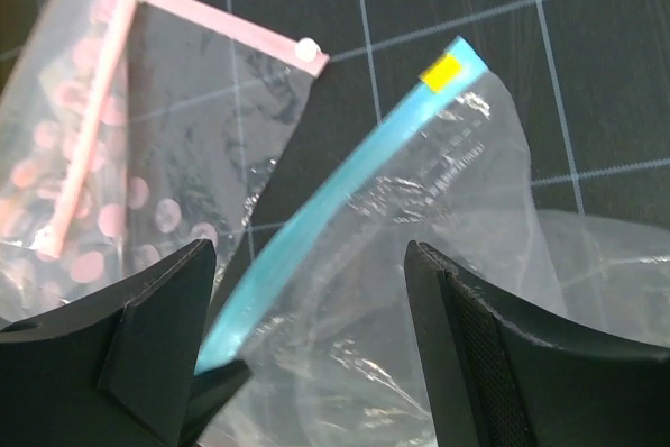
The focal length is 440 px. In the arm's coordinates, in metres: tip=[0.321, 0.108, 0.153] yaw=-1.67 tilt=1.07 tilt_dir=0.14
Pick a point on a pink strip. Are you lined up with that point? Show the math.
Pink strip: at (260, 38)
Where the gripper would land if lowered vertically: (399, 259)
Gap right in the picture ~ -0.096 m
Gap up in the picture ~ 0.160 m
Picture right, in the arm's axes = (cos(yaw), sin(yaw)) = (cos(-1.67), sin(-1.67)) = (-0.099, -0.995)
Picture up, in the arm's axes = (-sin(yaw), cos(yaw)) = (0.995, -0.099)
Move = gap right * picture right + gap up * picture up = -0.096 * (-0.099, -0.995) + 0.160 * (0.995, -0.099) = (0.169, 0.080) m
Goal = tip + move = (0.321, 0.108) + (0.169, 0.080) = (0.490, 0.188) m
Distance to move = sqrt(0.169**2 + 0.080**2) = 0.187 m
Lined up (within 0.02 m)? 0.187 >= 0.02, so no
